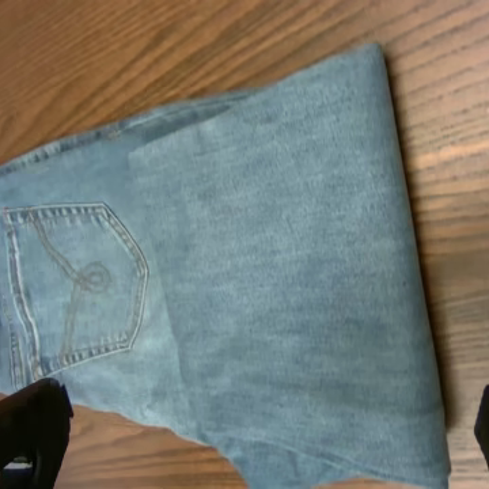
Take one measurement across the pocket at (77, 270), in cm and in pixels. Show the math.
True span ~ 12.3 cm
Endpoints: (62, 206), (98, 356)
Apparent span = sqrt((98 - 62)**2 + (356 - 206)**2) = 154 px
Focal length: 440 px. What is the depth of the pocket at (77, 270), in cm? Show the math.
Depth = focal length * true span / apparent span = 440 * 12.3 / 154 = 35.1 cm
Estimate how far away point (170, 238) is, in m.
0.28
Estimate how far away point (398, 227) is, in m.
0.22
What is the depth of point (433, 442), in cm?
22.0
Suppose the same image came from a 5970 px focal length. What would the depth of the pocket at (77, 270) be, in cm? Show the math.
Depth = focal length * true span / apparent span = 5970 * 12.3 / 154 = 476.8 cm
